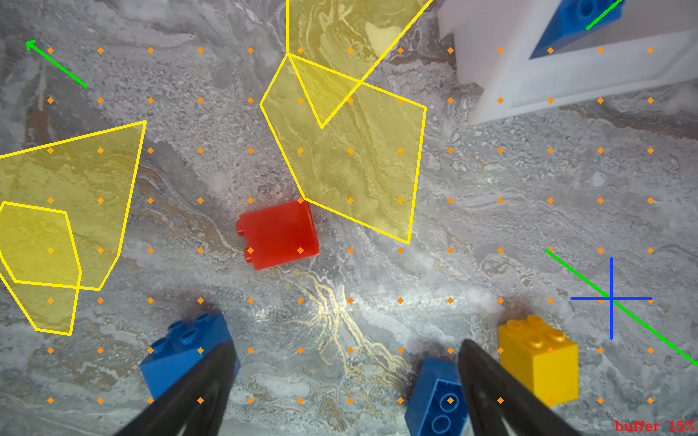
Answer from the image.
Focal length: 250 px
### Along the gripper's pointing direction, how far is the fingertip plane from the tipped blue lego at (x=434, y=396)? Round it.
Approximately 0.03 meters.

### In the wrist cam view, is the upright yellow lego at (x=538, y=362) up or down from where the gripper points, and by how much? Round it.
About 0.06 meters down.

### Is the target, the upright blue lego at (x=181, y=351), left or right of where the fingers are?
Left, I think.

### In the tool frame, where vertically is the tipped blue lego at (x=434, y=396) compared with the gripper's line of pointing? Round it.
I'd say 0.09 meters down.

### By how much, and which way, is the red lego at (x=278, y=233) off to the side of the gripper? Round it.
Probably 0.04 meters to the left.

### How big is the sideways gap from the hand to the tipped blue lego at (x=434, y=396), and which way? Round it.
Best guess: 0.06 meters to the right.

